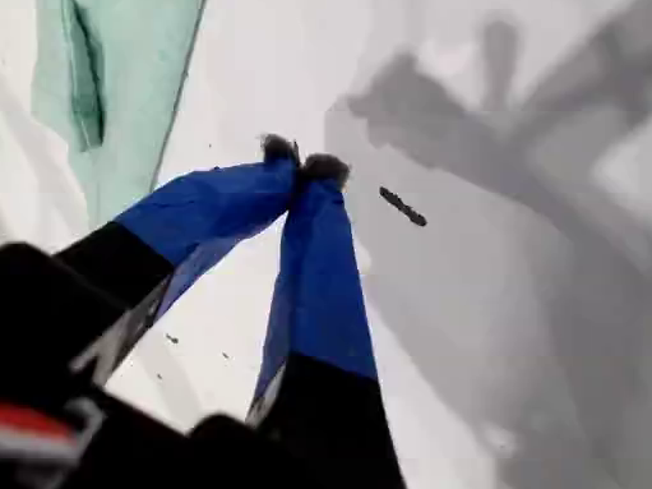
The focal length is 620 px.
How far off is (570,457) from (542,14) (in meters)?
0.100

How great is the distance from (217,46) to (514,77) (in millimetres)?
114

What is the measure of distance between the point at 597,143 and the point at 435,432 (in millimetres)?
95

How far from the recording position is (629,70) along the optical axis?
4.71 inches

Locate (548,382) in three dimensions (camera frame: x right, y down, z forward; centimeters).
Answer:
(5.2, 3.2, 15.2)

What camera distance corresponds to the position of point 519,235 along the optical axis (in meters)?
0.146

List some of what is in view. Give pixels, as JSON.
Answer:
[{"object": "shirt", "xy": [124, 17]}]

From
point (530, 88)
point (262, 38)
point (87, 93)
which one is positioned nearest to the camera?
point (530, 88)

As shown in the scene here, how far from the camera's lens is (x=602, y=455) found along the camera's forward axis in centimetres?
14.6

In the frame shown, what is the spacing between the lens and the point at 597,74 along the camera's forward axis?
0.124 m

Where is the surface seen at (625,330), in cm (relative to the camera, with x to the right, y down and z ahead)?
(6.2, 1.8, 13.5)

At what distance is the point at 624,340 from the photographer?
0.445ft

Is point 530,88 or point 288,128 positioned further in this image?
point 288,128

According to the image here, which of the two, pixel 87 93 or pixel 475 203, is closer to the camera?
pixel 475 203

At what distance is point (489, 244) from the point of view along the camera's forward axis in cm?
15.3

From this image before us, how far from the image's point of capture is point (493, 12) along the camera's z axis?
13.6cm

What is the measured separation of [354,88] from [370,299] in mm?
62

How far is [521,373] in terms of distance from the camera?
0.513 ft
